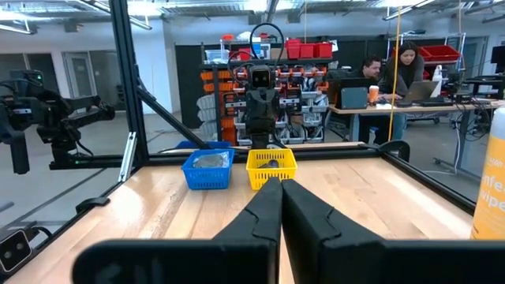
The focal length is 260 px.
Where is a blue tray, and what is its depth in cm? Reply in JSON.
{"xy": [203, 178], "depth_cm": 57.3}
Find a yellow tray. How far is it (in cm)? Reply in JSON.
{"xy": [260, 157], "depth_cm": 69.4}
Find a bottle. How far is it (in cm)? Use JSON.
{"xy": [488, 228], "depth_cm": 26.2}
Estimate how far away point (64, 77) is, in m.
4.282
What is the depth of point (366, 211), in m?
0.475
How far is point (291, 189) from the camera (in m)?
0.092
